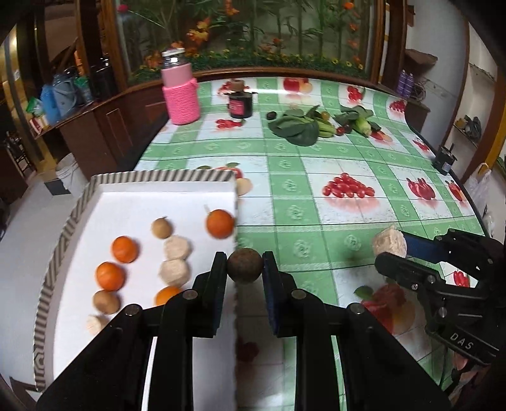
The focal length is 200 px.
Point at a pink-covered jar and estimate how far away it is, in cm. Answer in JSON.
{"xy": [180, 95], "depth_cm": 36.5}
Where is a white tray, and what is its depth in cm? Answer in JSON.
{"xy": [136, 202], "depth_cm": 25.0}
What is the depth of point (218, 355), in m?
0.135
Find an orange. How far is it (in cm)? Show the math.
Location: (220, 224)
Edge pixels: (204, 221), (234, 226)
Span in the image = sqrt((234 - 204)**2 + (226 - 221)**2) = 30 px
Actual span ~ 3.3 cm
Depth = focal length * actual span / span in the image = 200 * 3.3 / 30 = 22.0 cm
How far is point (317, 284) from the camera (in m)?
0.181
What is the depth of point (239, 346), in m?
0.145
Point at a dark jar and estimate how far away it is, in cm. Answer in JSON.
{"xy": [240, 106], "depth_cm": 40.5}
